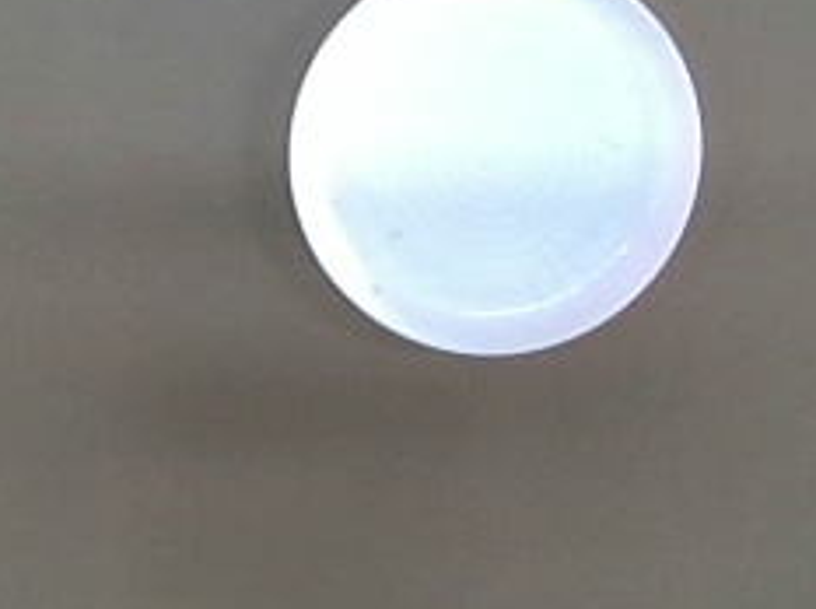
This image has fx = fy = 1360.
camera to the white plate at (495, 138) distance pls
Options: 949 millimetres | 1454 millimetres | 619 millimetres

619 millimetres

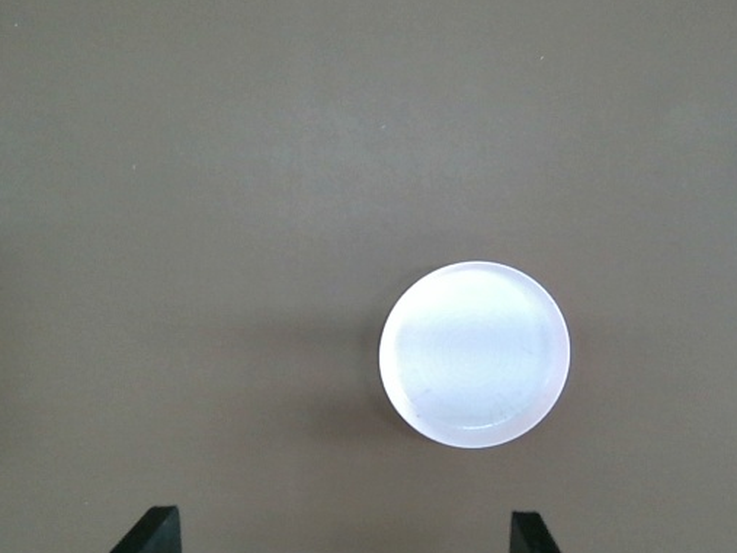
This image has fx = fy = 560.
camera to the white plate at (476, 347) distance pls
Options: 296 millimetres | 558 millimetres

558 millimetres

